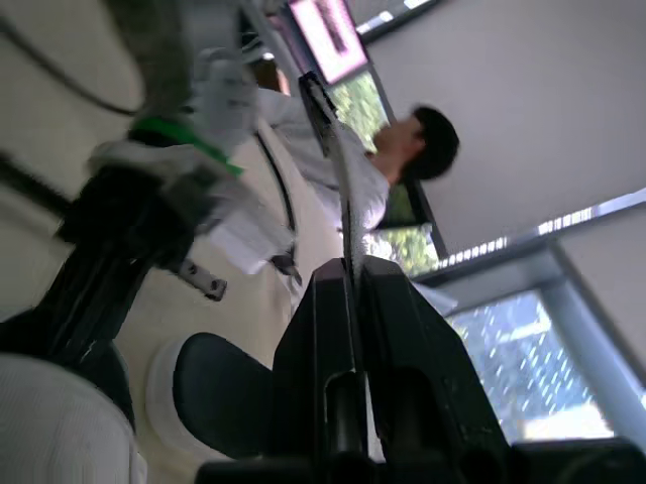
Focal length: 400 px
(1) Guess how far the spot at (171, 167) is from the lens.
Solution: Roughly 0.160 meters
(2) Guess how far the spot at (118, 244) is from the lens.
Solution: Roughly 0.152 meters
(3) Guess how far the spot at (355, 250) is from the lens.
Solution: Roughly 0.086 meters
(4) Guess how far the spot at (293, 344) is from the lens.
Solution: Roughly 0.068 meters
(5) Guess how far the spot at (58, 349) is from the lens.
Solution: Roughly 0.135 meters
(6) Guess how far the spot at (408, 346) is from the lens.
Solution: Roughly 0.063 meters
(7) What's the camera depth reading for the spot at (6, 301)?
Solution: Roughly 0.167 meters
